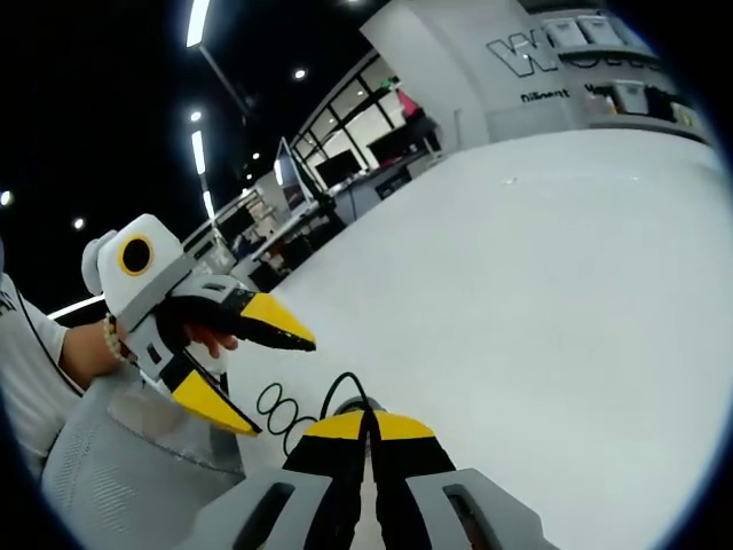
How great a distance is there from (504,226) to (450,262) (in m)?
0.09

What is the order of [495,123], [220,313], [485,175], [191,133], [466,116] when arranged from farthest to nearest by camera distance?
[191,133] → [466,116] → [495,123] → [485,175] → [220,313]

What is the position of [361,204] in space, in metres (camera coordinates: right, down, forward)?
(-0.079, -0.835, 2.204)

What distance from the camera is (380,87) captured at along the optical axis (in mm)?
2522

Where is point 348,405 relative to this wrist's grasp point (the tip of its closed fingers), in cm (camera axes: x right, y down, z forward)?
(-1.9, 1.7, 3.1)

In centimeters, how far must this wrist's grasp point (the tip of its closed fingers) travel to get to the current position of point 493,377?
7.7

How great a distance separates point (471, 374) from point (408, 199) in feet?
1.87

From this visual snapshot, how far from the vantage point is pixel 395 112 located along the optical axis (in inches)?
107.23

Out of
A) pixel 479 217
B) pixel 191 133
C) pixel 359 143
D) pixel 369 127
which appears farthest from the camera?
pixel 359 143

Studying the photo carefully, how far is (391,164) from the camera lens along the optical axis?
2.12 metres

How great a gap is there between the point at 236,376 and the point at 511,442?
14.92 inches

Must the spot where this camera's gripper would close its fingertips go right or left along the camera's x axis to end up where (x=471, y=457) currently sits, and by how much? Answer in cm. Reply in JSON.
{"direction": "right", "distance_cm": 5.2}

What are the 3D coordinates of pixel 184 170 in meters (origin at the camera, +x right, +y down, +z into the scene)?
(-2.847, -1.881, 2.563)

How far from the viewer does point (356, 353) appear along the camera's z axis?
23.2 centimetres

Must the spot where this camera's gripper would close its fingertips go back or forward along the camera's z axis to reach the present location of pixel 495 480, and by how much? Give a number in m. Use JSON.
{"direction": "back", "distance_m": 0.042}

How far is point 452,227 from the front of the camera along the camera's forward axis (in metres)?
0.34

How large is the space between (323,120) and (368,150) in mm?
1170

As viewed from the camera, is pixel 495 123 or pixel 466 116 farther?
pixel 466 116

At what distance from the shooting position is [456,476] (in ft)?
0.16

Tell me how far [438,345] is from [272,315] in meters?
0.13

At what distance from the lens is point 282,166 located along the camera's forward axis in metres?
0.74

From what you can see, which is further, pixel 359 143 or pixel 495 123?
pixel 359 143

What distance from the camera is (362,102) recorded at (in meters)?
2.88

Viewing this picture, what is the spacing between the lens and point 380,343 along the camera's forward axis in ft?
0.74

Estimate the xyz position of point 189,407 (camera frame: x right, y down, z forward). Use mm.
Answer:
(-87, 56, 83)

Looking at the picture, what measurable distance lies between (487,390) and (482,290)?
4.00 inches

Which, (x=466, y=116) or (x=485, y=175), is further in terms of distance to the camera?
(x=466, y=116)
